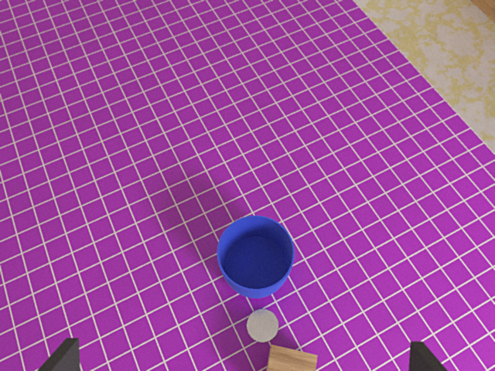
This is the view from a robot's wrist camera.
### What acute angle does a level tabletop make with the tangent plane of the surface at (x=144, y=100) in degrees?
0

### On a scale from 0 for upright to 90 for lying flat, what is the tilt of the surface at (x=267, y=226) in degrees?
1

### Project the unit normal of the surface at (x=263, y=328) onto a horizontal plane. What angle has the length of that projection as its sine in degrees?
0

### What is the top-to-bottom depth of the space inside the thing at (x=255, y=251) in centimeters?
4

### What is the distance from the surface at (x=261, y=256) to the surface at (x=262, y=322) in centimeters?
5

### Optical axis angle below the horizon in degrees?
64

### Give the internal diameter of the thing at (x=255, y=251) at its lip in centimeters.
5

